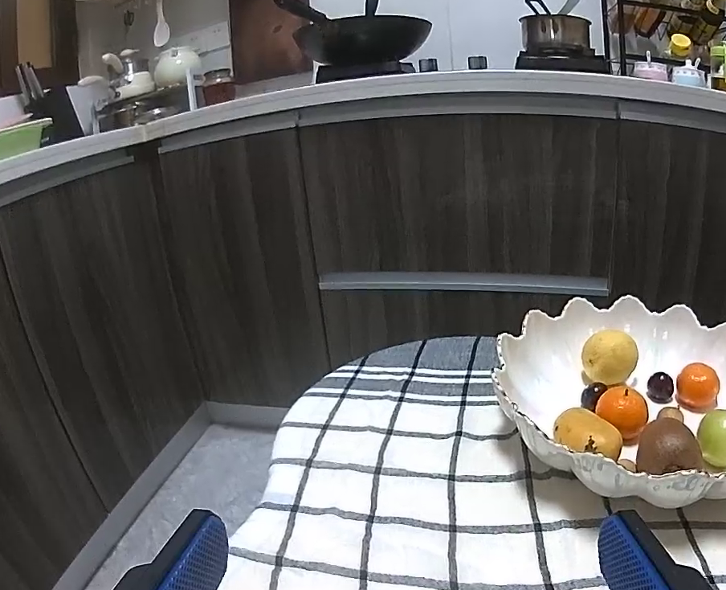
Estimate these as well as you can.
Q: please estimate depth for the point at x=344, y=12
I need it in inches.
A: 52.5 in.
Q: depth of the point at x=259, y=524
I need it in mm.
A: 341 mm.
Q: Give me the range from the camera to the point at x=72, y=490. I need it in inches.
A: 31.5 in.
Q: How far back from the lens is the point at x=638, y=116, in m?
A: 0.742 m.
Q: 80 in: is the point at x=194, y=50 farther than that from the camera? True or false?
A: False.
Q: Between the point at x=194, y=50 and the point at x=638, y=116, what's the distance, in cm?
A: 132.9 cm.
